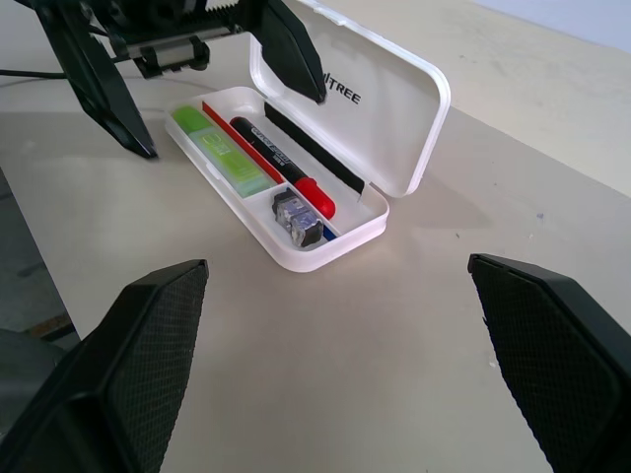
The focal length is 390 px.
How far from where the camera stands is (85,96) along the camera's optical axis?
15.0 cm

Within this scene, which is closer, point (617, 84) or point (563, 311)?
point (563, 311)

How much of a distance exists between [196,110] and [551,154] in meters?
0.322

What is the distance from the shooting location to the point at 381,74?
0.237 meters

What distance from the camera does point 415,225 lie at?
0.904ft

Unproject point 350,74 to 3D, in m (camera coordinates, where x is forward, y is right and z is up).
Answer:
(0.257, 0.026, 0.108)

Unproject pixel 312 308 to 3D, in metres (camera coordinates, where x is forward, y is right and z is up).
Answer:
(0.221, 0.001, -0.041)

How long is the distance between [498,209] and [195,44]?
238 millimetres

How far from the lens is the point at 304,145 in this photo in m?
0.315

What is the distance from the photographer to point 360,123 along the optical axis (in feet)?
0.870

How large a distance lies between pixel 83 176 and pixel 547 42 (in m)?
0.655

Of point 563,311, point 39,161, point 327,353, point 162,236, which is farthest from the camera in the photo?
point 39,161

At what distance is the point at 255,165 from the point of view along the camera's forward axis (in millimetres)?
285

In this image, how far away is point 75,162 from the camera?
0.964 ft

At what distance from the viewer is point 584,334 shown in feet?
0.206

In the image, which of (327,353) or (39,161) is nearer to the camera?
(327,353)

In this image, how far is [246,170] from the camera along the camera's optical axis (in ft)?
0.898

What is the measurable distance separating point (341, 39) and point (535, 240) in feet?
0.634

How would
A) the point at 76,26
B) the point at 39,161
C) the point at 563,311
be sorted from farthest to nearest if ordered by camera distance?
the point at 39,161, the point at 76,26, the point at 563,311

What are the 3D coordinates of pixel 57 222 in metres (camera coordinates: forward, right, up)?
(0.251, -0.165, 0.009)

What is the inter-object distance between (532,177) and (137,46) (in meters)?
0.312

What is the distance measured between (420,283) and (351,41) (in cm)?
15.8

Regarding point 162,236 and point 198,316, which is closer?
point 198,316
